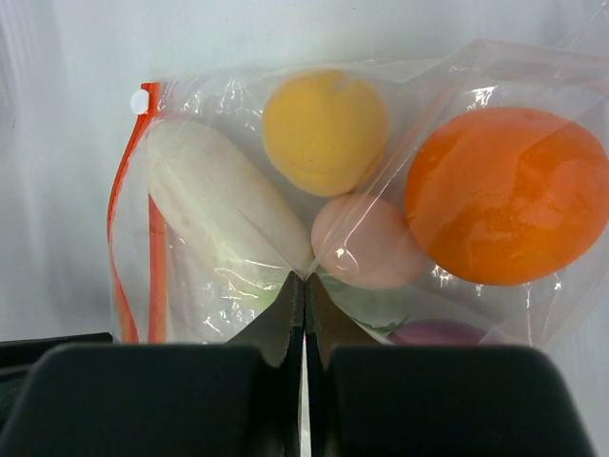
### Roughly where is the orange tangerine relative to the camera, in centimeters? Use x right, y up, z forward for the axes and give x, y, z.
7.2, 1.3, 13.5

### Where in 3D space is the yellow ball, relative to the camera? Use the camera axes x right, y up, z forward and give the answer in centimeters.
0.8, 4.5, 16.3

### The camera defines the axes x right, y up, z forward. What's the position of the purple onion relative to it in centimeters?
6.0, -4.7, 17.1

